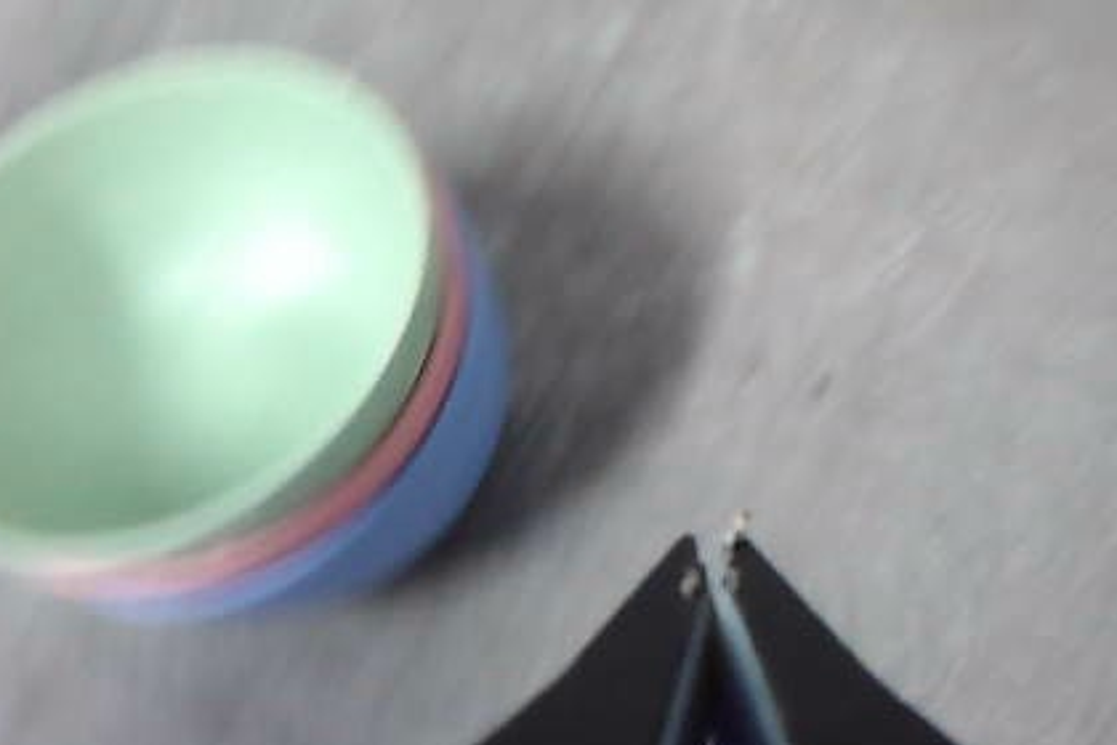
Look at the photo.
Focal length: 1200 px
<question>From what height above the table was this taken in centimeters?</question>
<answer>32.5 cm</answer>
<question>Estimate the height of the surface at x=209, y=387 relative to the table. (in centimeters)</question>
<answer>3.5 cm</answer>
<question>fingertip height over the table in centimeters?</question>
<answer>20.0 cm</answer>
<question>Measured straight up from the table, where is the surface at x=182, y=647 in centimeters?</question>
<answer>0.0 cm</answer>
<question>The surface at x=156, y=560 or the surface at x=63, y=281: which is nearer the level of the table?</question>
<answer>the surface at x=63, y=281</answer>
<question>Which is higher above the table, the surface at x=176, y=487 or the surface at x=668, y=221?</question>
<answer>the surface at x=176, y=487</answer>
